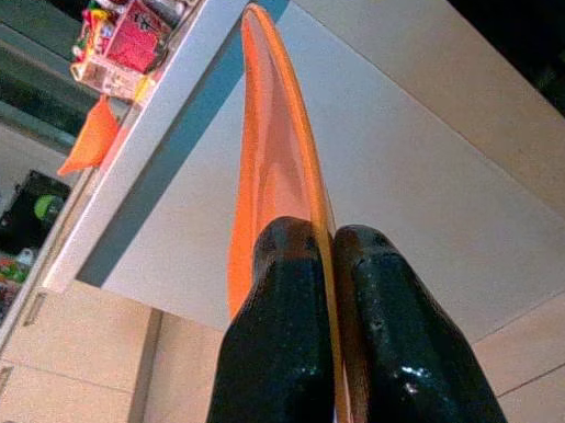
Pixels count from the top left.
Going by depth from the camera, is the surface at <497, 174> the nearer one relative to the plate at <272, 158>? No.
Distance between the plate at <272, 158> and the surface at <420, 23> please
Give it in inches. approx 14.7 in
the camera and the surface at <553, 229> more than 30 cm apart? Yes.
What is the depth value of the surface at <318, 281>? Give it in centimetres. 7.1 cm.
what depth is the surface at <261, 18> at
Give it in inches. The depth is 6.1 in.
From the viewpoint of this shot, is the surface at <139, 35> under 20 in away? No.
